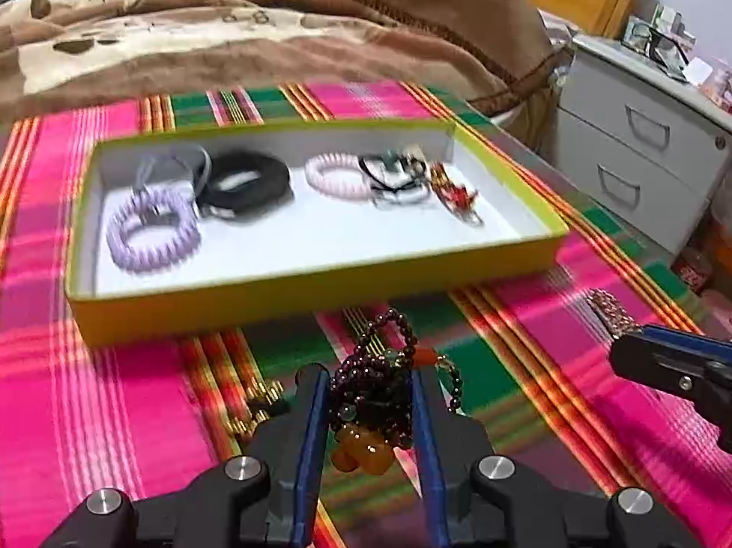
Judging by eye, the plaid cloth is 13.4 centimetres from the camera.
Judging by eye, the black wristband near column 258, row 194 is 27.6 centimetres from the camera.
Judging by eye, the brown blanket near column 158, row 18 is 80.3 centimetres from the camera.
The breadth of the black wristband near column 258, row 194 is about 5.1 centimetres.
